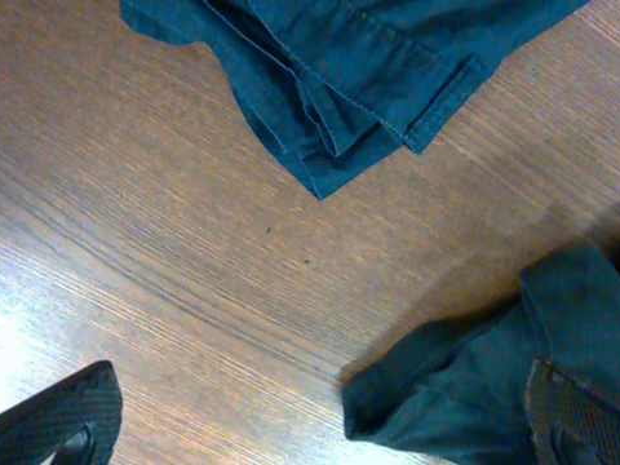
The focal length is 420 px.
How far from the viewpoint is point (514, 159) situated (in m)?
0.25

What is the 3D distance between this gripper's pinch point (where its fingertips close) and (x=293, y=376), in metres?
0.18

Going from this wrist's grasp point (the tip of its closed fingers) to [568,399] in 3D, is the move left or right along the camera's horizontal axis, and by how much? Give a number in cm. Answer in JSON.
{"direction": "right", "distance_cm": 4.6}

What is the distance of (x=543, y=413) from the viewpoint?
87 millimetres

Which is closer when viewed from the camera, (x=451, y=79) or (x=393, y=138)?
(x=451, y=79)

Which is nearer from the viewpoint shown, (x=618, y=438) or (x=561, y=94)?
(x=618, y=438)

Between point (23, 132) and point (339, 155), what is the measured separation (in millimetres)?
180

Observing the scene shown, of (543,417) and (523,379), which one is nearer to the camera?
(543,417)

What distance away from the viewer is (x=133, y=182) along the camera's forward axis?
0.25 m

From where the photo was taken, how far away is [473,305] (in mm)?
259

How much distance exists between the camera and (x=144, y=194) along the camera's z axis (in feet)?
0.81

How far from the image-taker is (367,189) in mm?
249

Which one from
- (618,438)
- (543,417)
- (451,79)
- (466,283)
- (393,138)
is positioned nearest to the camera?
(618,438)

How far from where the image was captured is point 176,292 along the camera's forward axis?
0.840ft

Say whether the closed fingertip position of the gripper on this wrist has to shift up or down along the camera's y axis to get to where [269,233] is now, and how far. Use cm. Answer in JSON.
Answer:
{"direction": "up", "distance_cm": 3.3}

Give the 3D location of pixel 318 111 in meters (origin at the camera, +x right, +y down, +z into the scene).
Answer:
(0.004, -0.062, 0.216)

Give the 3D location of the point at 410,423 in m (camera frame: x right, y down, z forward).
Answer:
(0.059, 0.113, 0.245)

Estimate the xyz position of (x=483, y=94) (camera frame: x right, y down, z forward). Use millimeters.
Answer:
(102, -81, 242)

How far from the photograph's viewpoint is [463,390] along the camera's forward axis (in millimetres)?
242

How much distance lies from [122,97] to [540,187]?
0.25 meters

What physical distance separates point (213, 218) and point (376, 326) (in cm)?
11.9

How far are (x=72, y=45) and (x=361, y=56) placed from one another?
0.16 m

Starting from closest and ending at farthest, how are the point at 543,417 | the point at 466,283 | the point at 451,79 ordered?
the point at 543,417
the point at 451,79
the point at 466,283

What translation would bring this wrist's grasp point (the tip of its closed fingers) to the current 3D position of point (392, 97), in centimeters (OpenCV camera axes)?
(3.7, -10.0, 10.8)

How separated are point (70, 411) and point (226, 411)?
205 millimetres

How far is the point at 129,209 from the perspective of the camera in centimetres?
24.9

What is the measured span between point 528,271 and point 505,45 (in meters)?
0.13
